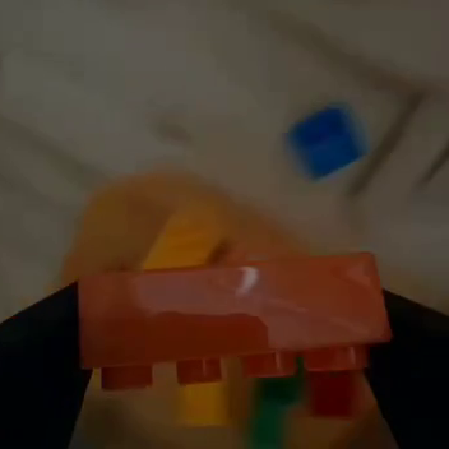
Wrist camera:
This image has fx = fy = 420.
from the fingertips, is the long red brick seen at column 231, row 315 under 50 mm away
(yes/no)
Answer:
yes
